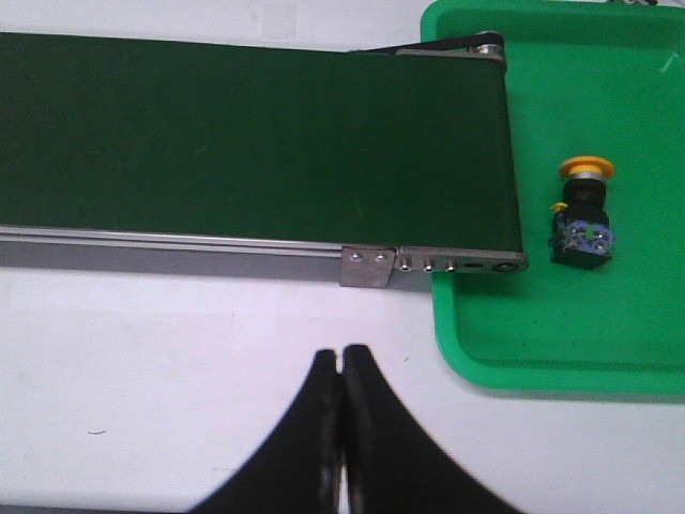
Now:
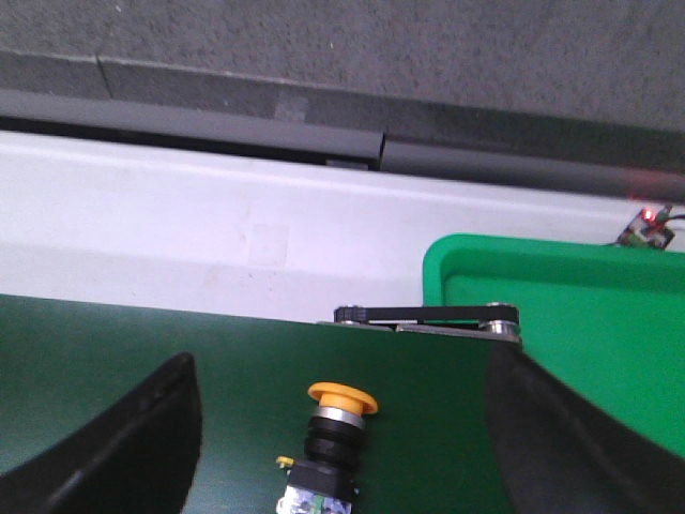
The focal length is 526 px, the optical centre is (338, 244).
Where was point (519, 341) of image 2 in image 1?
[503, 61]
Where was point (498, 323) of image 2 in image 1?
[485, 47]
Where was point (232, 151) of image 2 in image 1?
out of view
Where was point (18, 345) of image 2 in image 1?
[76, 71]
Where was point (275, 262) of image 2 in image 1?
[286, 36]
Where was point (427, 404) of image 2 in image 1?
[422, 107]
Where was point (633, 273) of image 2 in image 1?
[614, 26]
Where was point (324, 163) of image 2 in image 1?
out of view
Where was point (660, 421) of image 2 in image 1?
[631, 146]
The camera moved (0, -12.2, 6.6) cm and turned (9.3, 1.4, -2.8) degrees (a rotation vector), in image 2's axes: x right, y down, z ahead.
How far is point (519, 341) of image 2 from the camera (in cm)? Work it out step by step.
Same point in image 1: (503, 61)
Lens distortion: small
Without the rotation = (503, 61) rotated by (-9.3, -1.4, 2.8) degrees = (489, 161)
Shift in y = 161 - 341 = -180 px
Pixels from centre = 161 - 244 = -83 px
Depth = (focal length × move down - pixels from centre × move ahead) / shift = (526 × (-12.2) - (-83) × 6.6) / (-180) = (-6417.2 - (-547.8)) / (-180) = -5869.4 / (-180) = 32.6 cm
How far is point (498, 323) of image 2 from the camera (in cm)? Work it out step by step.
Same point in image 1: (485, 47)
Lens distortion: small
Without the rotation = (485, 47) rotated by (-9.3, -1.4, 2.8) degrees = (472, 147)
Shift in y = 147 - 323 = -176 px
Pixels from centre = 147 - 244 = -97 px
Depth = (focal length × move down - pixels from centre × move ahead) / shift = (526 × (-12.2) - (-97) × 6.6) / (-176) = (-6417.2 - (-640.2)) / (-176) = -5777 / (-176) = 32.8 cm
